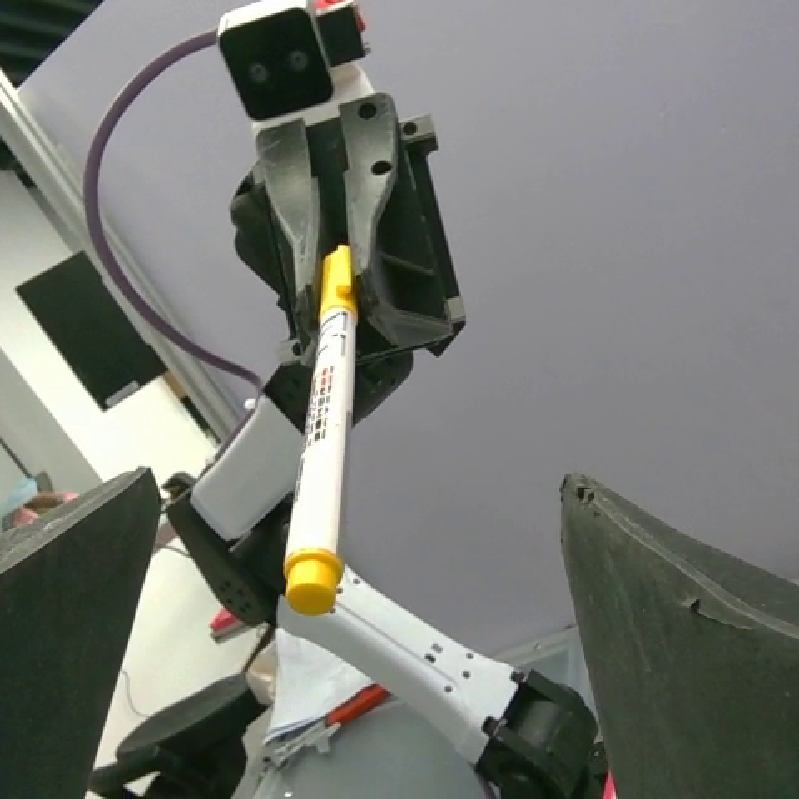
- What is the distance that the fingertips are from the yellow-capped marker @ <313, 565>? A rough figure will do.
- Close to 3 cm.
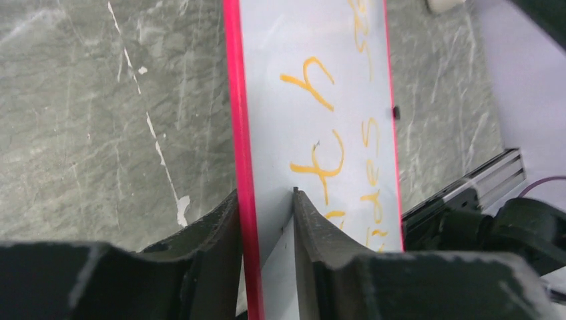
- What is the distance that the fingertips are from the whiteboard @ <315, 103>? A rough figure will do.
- Close to 7 cm.
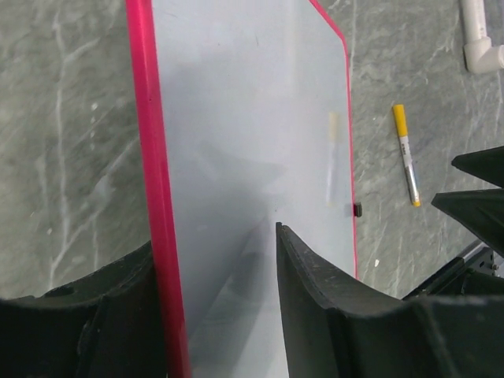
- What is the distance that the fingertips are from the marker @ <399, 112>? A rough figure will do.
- Close to 37 cm.
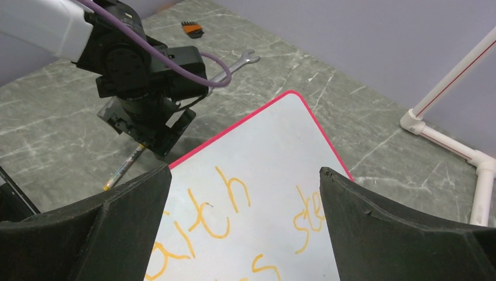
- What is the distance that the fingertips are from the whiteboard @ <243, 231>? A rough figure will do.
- Close to 21 cm.
